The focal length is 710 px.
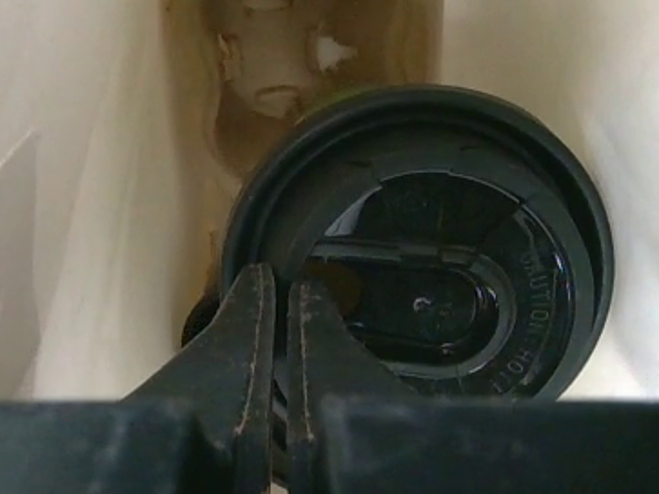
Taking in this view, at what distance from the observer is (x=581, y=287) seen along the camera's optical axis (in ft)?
0.49

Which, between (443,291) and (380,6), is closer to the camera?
(443,291)

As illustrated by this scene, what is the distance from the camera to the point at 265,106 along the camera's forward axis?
1.014ft

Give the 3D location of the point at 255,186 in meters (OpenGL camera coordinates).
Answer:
(-0.016, 0.013, -0.149)

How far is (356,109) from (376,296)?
40 mm

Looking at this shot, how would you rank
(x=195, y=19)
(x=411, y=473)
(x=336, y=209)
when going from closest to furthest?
(x=411, y=473) < (x=336, y=209) < (x=195, y=19)

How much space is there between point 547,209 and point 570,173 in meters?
0.01

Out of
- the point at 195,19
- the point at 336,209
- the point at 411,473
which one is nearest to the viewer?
the point at 411,473

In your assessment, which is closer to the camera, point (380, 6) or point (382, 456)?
point (382, 456)

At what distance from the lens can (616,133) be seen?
1.120 ft

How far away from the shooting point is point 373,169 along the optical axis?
14.1cm

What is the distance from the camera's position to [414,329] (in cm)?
15.5

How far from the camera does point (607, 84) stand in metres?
0.33

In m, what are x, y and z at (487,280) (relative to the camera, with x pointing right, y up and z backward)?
(0.032, -0.007, -0.148)

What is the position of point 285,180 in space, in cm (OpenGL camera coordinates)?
(-0.9, 1.4, -14.9)

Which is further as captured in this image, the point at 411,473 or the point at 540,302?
the point at 540,302

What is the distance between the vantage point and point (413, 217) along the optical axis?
5.77 inches

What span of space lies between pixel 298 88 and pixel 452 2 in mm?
76

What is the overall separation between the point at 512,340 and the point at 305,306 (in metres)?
0.06

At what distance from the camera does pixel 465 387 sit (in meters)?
0.16

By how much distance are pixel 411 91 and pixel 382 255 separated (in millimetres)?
35

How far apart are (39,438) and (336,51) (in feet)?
0.94

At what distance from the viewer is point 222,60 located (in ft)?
1.00
